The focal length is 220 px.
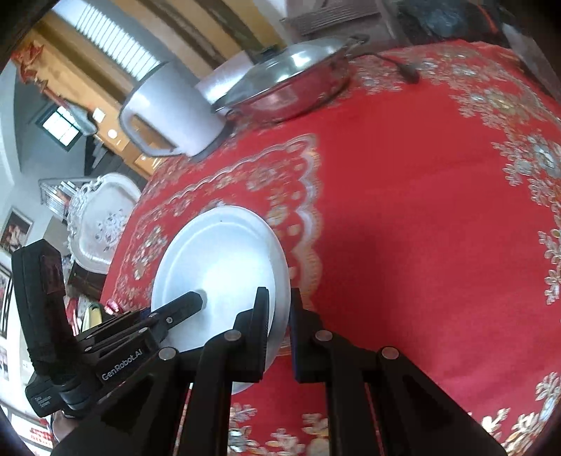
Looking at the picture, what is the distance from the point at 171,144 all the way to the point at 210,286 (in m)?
0.431

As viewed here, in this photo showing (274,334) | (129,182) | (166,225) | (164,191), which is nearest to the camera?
(274,334)

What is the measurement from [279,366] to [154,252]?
0.342m

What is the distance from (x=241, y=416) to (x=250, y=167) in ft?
1.048

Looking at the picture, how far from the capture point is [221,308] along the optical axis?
0.543ft

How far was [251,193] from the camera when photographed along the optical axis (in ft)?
0.926

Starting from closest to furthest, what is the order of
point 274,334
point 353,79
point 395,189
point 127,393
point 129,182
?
point 127,393
point 274,334
point 395,189
point 353,79
point 129,182

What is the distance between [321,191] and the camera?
218mm

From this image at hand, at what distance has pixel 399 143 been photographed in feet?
0.620

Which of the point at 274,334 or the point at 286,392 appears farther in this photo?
the point at 286,392

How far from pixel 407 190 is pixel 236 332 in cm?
17.5

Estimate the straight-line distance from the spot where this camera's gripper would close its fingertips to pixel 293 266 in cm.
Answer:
6.8

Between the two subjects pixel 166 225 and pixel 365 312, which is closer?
pixel 365 312

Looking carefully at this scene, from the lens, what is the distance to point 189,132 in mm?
407

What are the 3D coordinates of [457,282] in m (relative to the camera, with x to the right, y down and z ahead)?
(0.125, 0.031, 0.111)

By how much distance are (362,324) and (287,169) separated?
201 millimetres

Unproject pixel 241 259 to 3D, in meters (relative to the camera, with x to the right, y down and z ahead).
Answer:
(-0.029, 0.016, 0.167)

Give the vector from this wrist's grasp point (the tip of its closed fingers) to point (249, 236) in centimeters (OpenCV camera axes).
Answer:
(-2.2, -3.8, 2.7)

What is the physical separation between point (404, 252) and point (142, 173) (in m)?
1.545

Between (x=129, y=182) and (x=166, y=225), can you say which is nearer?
(x=166, y=225)

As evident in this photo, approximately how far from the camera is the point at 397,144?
190 millimetres

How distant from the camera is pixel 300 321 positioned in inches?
3.55

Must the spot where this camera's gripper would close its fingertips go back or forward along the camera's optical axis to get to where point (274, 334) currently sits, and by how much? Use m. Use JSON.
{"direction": "back", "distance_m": 0.026}

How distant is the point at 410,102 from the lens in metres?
0.205

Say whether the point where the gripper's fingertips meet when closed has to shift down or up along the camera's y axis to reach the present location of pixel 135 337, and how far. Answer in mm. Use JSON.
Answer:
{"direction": "down", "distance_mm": 22}

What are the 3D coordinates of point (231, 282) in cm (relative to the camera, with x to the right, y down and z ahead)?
(-3.7, 3.5, 16.8)

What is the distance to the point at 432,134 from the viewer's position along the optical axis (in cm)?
17.0
